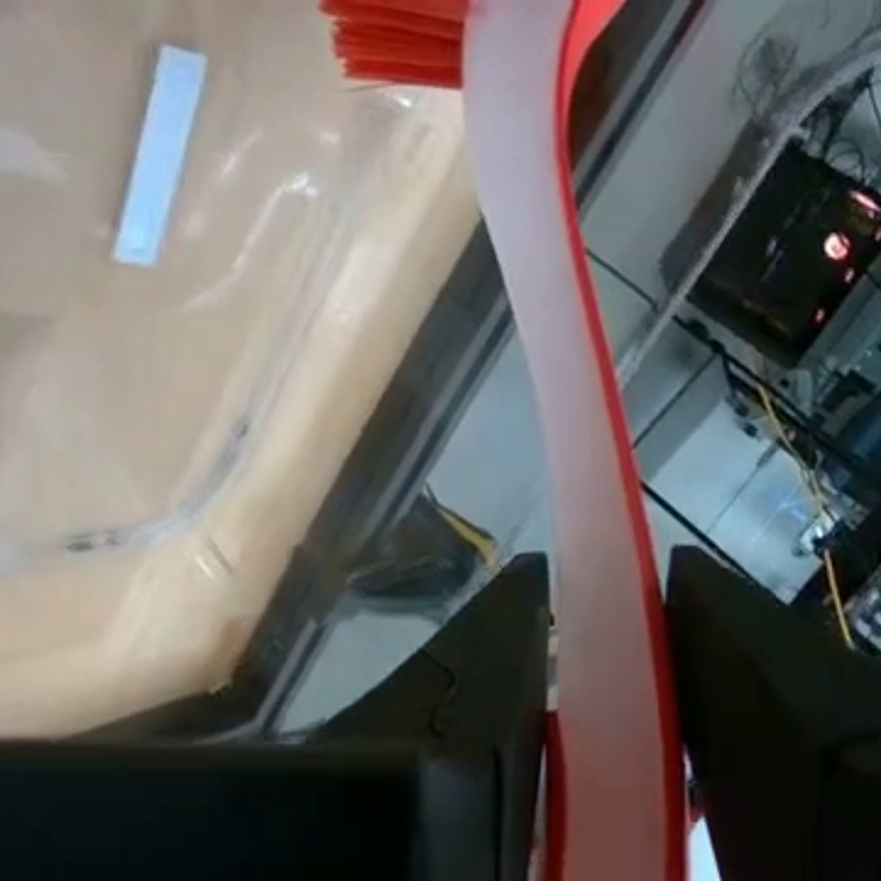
Query: How far should the fingers shift up or down, in the wrist frame, to be in line with the red brush at <534, 294>? Roughly is fine. Write numbers in words.
Result: up: thirty-eight millimetres
Query: What distance is the red brush at <534, 294> from the camera at? Roughly is fine. Write numbers in words.
Result: ninety-nine millimetres
Query: Tell me the sideways distance I'd have to cover to line up with the red brush at <534, 294>. Roughly is fine. Write numbers in words.
Result: left: nine millimetres
